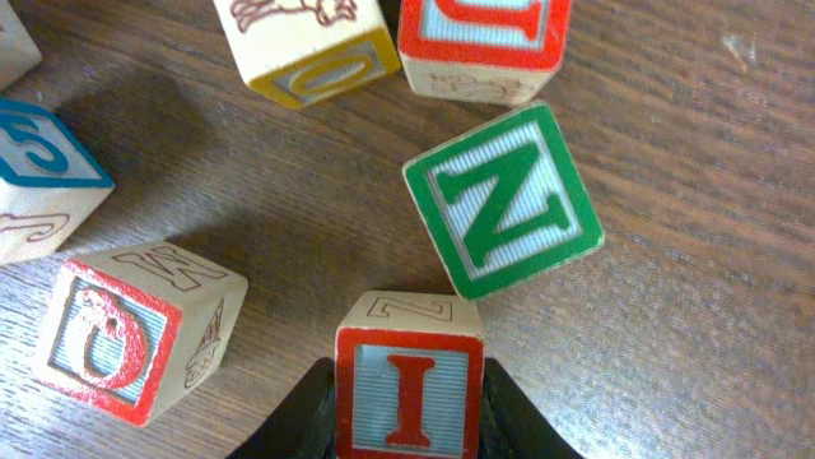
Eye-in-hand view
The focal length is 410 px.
For the jaws to reach the butterfly block seen at <145, 304>, they need to travel 2.2 inches left, 0.8 inches up and 0.0 inches forward.
